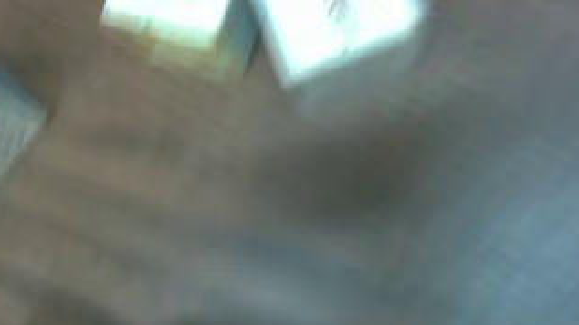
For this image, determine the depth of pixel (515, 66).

~154 mm.

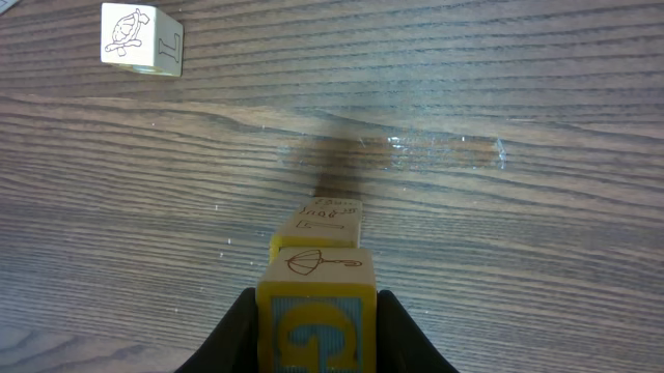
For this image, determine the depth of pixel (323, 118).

~198 mm.

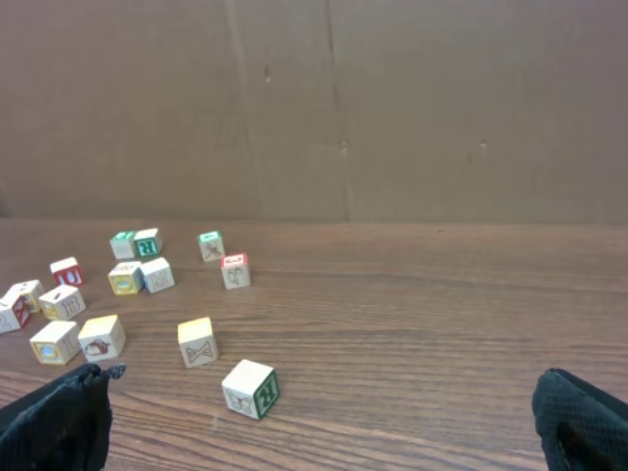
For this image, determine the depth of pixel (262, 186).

~689 mm.

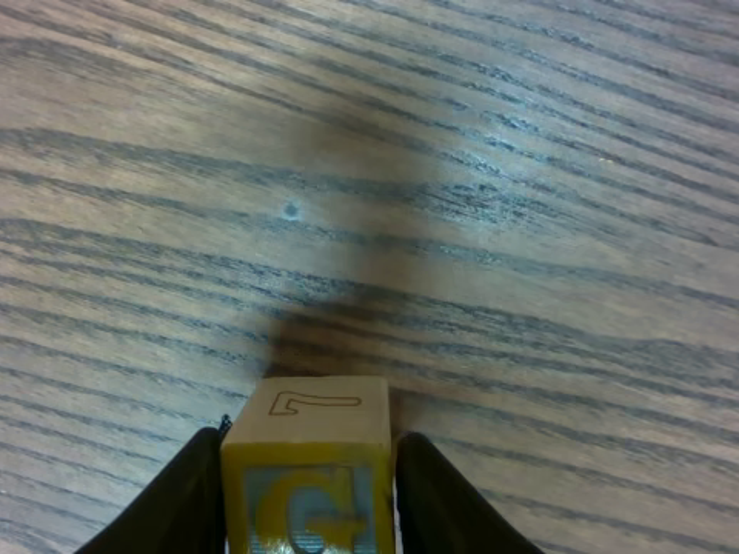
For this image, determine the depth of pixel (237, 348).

~112 mm.

